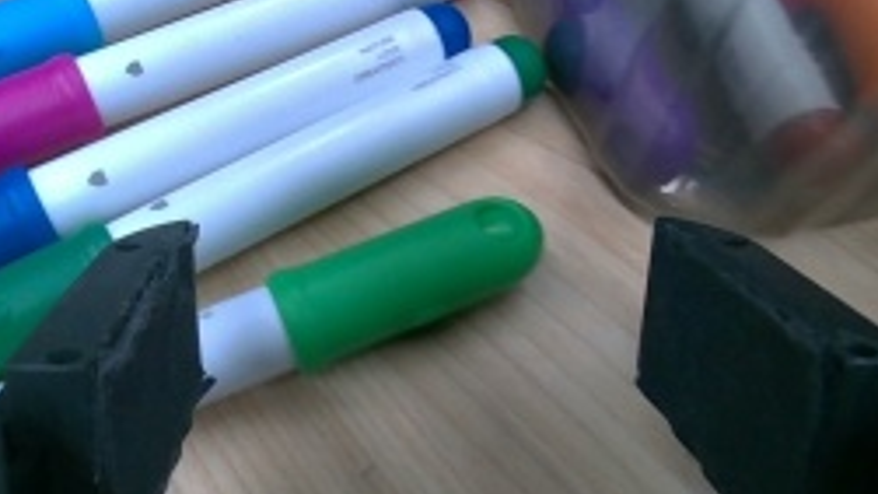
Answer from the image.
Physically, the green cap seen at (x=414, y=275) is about 4.5 cm in length.
